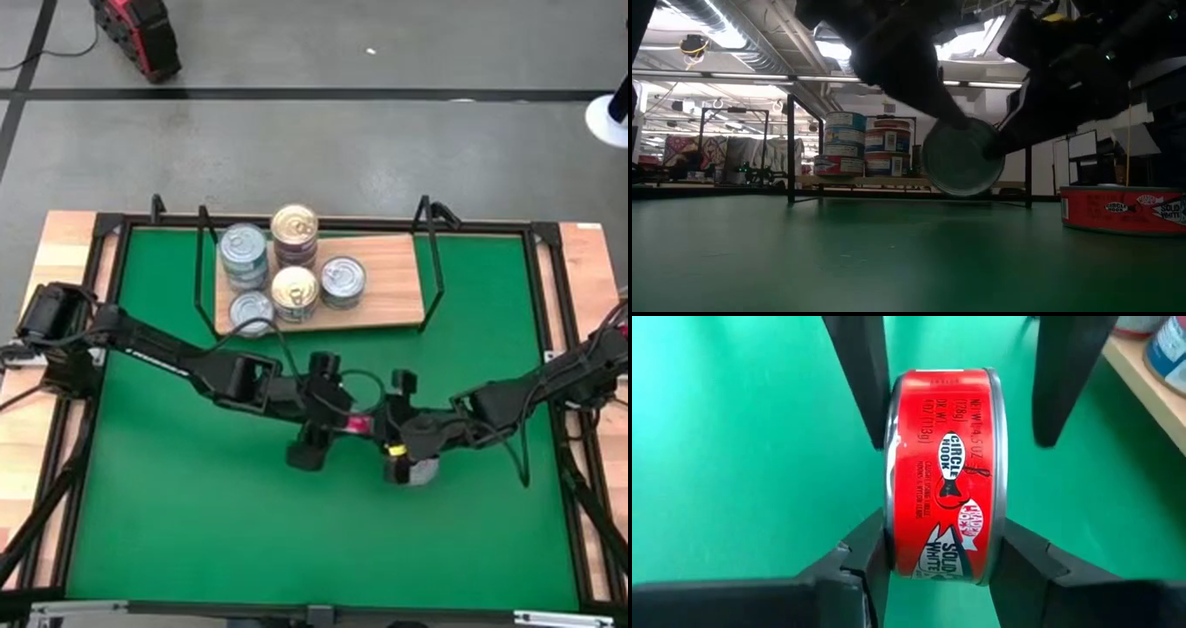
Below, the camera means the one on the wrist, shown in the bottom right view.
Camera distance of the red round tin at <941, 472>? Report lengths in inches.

3.1

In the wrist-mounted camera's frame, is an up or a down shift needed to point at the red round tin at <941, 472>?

up

